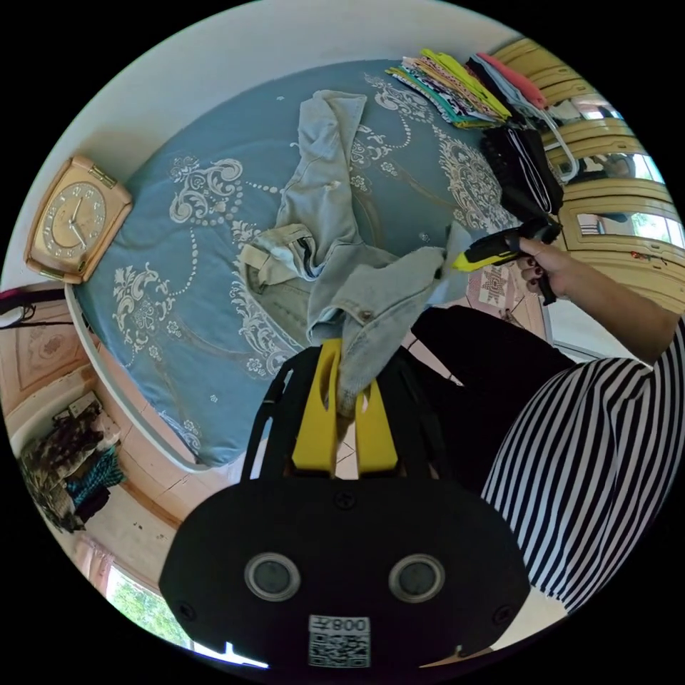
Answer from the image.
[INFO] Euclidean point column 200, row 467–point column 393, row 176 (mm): 1238
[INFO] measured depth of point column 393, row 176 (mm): 494
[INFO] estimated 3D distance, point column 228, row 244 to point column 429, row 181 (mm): 686
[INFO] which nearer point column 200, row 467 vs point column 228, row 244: point column 228, row 244
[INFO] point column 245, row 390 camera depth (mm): 586
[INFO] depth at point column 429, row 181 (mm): 509
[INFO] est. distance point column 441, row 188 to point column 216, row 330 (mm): 882
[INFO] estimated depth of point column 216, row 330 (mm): 525
